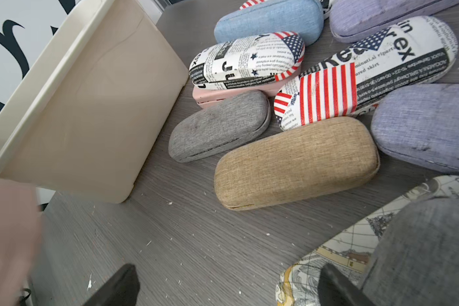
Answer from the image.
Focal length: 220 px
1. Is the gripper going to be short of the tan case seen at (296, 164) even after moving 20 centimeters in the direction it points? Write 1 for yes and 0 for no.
0
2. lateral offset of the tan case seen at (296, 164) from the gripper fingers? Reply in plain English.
I'd say 5.7 centimeters to the right.
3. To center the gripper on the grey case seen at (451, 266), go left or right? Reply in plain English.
Right, I think.
